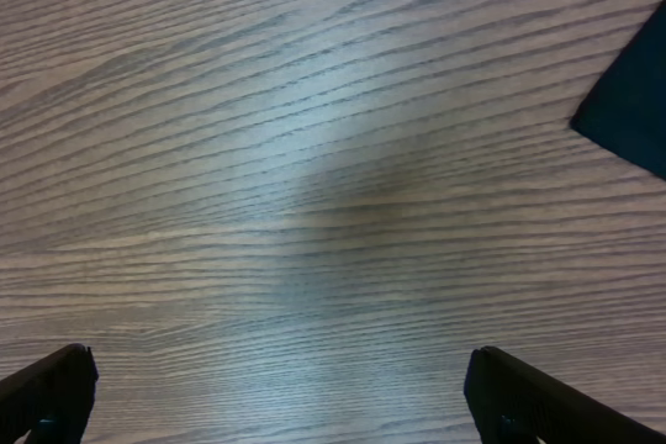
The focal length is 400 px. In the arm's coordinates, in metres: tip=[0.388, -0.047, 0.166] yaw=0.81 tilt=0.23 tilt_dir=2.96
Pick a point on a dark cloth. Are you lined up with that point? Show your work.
Dark cloth: at (627, 112)
Spot straight below the gripper: (316, 212)
Gap right in the image: about 0.172 m
Gap up in the image: about 0.063 m
Image right, in the arm's axes = (cos(yaw), sin(yaw)) = (cos(0.81), sin(0.81)) = (0.689, 0.724)
Image up, in the arm's axes = (-sin(yaw), cos(yaw)) = (-0.724, 0.689)
Move = gap right * image right + gap up * image up = 0.172 * (0.689, 0.724) + 0.063 * (-0.724, 0.689) = (0.073, 0.168) m
Target = tip + move = (0.388, -0.047) + (0.073, 0.168) = (0.461, 0.121) m
Distance to move = sqrt(0.073^2 + 0.168^2) = 0.183 m
Lined up (within 0.02 m)? 0.183 >= 0.02, so no
